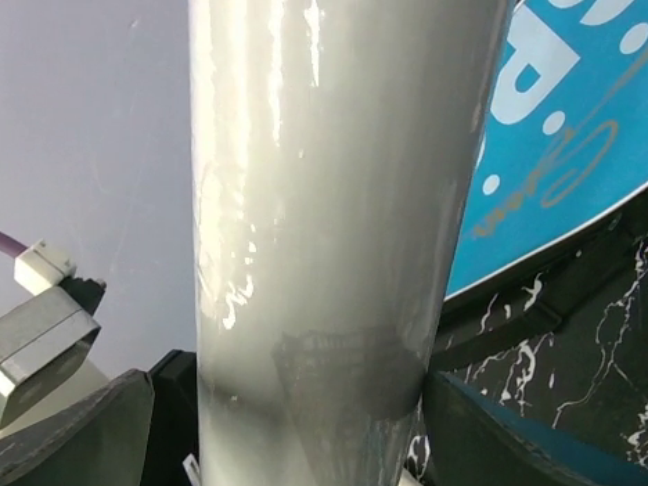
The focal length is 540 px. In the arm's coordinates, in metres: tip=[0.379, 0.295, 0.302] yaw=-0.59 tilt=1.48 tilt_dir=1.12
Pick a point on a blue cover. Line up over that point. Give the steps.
Blue cover: at (609, 99)
Going straight down, the gripper lands at: (284, 383)
Error right in the picture: about 0.033 m
Error up in the picture: about 0.259 m
Picture right, in the arm's axes = (cos(yaw), sin(yaw)) = (cos(-0.59), sin(-0.59)) = (0.831, -0.556)
Picture up, in the arm's axes = (-sin(yaw), cos(yaw)) = (0.556, 0.831)
Move = error right * picture right + error up * picture up = 0.033 * (0.831, -0.556) + 0.259 * (0.556, 0.831) = (0.171, 0.197) m
New position = tip + move = (0.379, 0.295) + (0.171, 0.197) = (0.550, 0.492) m
Distance to move = sqrt(0.171^2 + 0.197^2) = 0.261 m
Lined up before moving (within 0.02 m)? 0.261 >= 0.02, so no
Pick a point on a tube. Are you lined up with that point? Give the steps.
Tube: at (342, 86)
Going straight down, the gripper lands at: (284, 383)
Error right in the picture: about 0.072 m
Error up in the picture: about 0.020 m
Picture right, in the arm's axes = (cos(yaw), sin(yaw)) = (cos(-0.59), sin(-0.59)) = (0.831, -0.556)
Picture up, in the arm's axes = (-sin(yaw), cos(yaw)) = (0.556, 0.831)
Move = error right * picture right + error up * picture up = 0.072 * (0.831, -0.556) + 0.020 * (0.556, 0.831) = (0.071, -0.023) m
New position = tip + move = (0.379, 0.295) + (0.071, -0.023) = (0.450, 0.272) m
Distance to move = sqrt(0.071^2 + (-0.023)^2) = 0.075 m
Lined up (within 0.02 m)? 0.075 >= 0.02, so no
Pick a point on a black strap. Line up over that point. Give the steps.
Black strap: at (600, 259)
Going straight down, the gripper lands at: (284, 383)
Error right in the picture: about -0.015 m (as if seen from straight overhead; perspective puts the point's pixel right of the landing spot)
Error up in the picture: about 0.157 m
Picture right, in the arm's axes = (cos(yaw), sin(yaw)) = (cos(-0.59), sin(-0.59)) = (0.831, -0.556)
Picture up, in the arm's axes = (-sin(yaw), cos(yaw)) = (0.556, 0.831)
Move = error right * picture right + error up * picture up = -0.015 * (0.831, -0.556) + 0.157 * (0.556, 0.831) = (0.075, 0.139) m
New position = tip + move = (0.379, 0.295) + (0.075, 0.139) = (0.454, 0.434) m
Distance to move = sqrt(0.075^2 + 0.139^2) = 0.158 m
Lined up before moving (within 0.02 m)? 0.158 >= 0.02, so no
